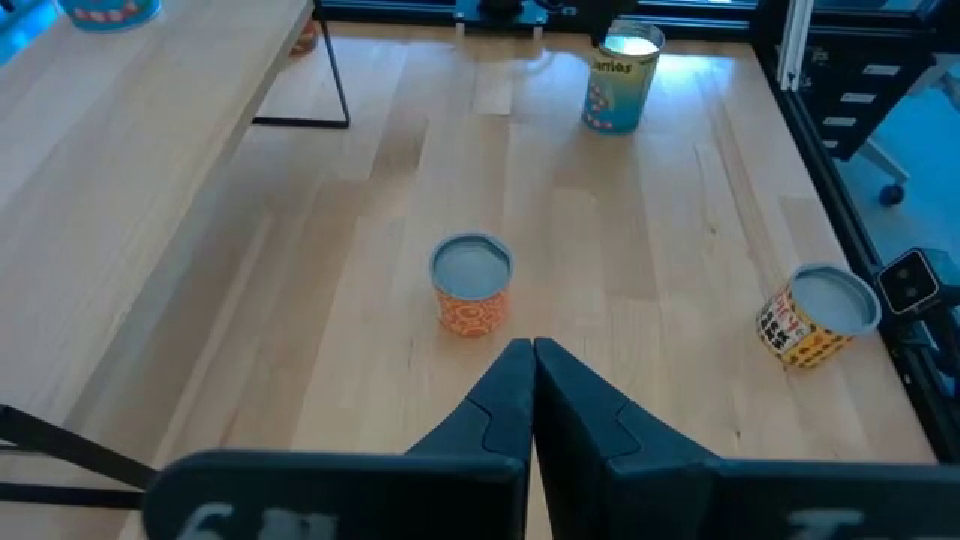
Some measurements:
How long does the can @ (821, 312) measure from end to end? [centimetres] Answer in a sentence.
Taking its longest dimension, the can @ (821, 312) measures about 8.4 cm.

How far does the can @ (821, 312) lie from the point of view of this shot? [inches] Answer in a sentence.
Looking through the camera, the can @ (821, 312) is about 14.3 in away.

